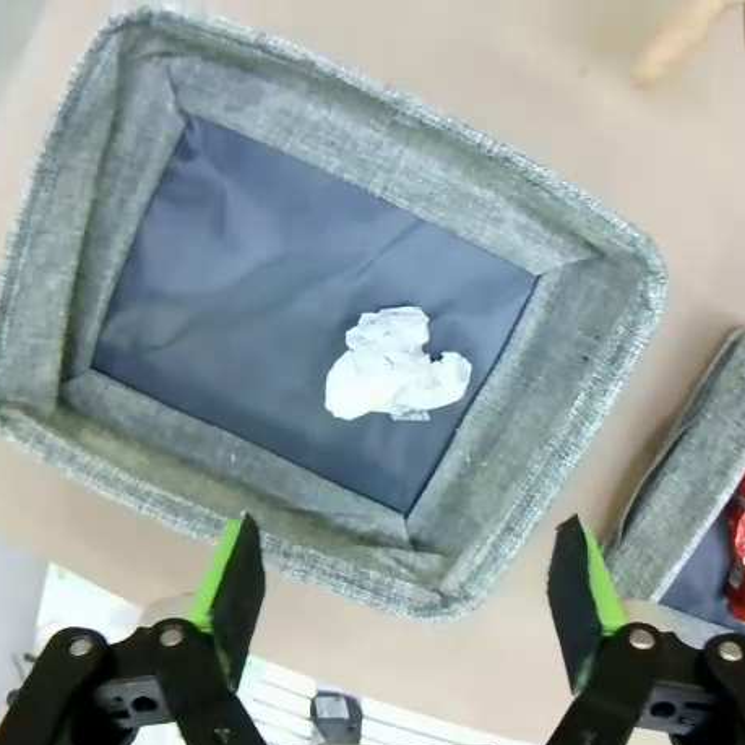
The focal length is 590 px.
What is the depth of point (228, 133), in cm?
29.1
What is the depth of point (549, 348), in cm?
31.0
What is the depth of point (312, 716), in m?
0.536
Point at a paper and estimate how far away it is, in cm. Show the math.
Position in the image: (387, 374)
Opposite edges: (335, 363), (469, 363)
Span in pixels = 469 - 335 = 134 px
Real span ~ 7.3 cm
Distance from the camera = focal length * real span / span in pixels = 590 * 7.3 / 134 = 32.1 cm
